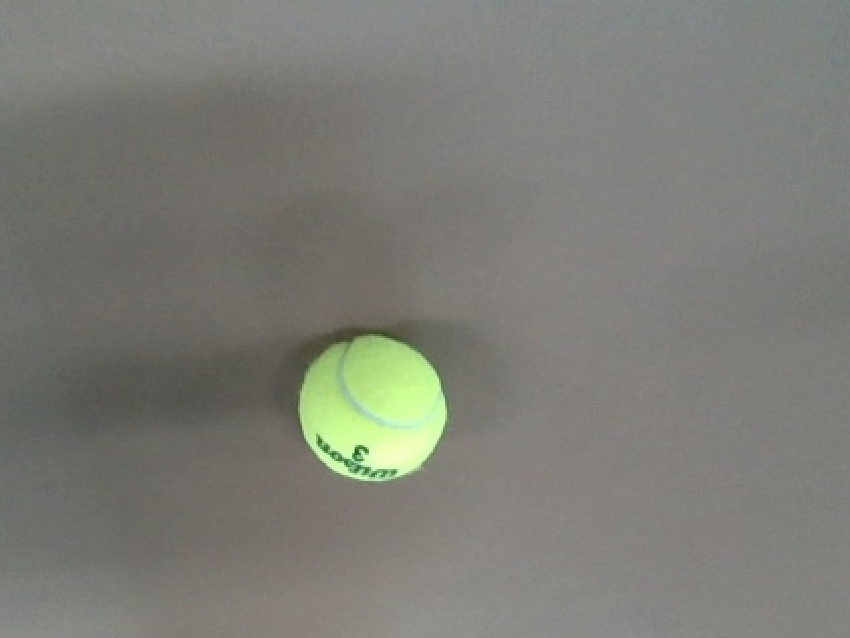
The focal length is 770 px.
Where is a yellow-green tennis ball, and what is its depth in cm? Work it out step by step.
Position in the image: (370, 404)
Opposite edges: (354, 337), (389, 478)
Span in pixels = √((389 − 354)² + (478 − 337)²) = 145 px
Real span ≈ 6.2 cm
Distance from the camera = focal length × real span / span in pixels = 770 × 6.2 / 145 = 32.9 cm
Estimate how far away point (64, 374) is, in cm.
37.1
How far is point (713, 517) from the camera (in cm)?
42.7
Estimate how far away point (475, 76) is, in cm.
31.4
